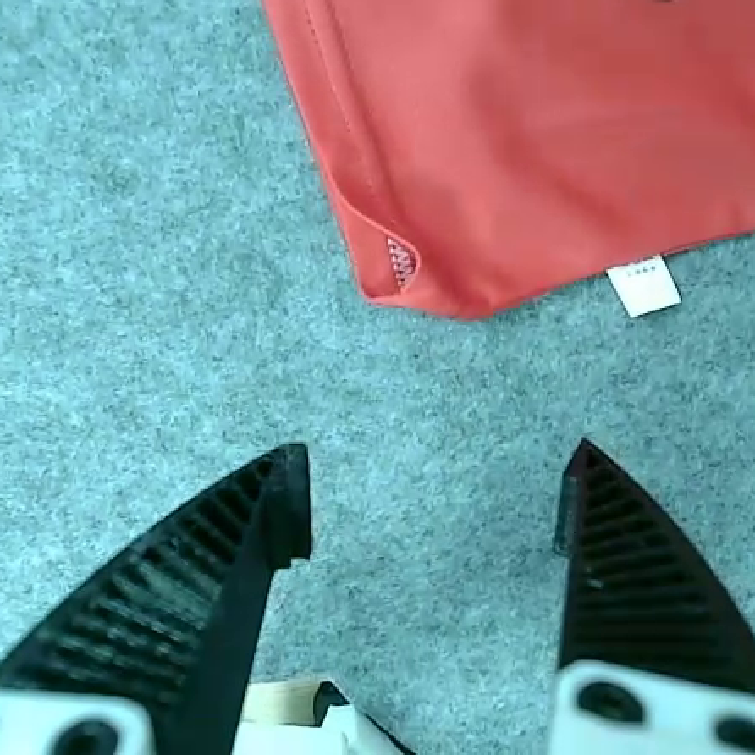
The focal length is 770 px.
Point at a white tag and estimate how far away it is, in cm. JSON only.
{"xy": [645, 286], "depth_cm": 22.0}
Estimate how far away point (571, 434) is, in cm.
23.4
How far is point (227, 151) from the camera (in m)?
0.211
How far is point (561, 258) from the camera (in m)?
0.216
